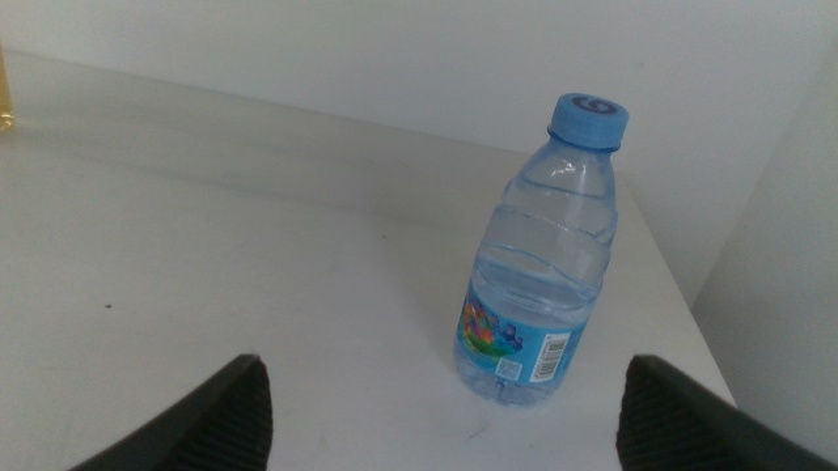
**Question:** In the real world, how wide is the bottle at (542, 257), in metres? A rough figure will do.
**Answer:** 0.06

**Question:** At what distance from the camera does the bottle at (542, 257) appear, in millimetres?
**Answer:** 266

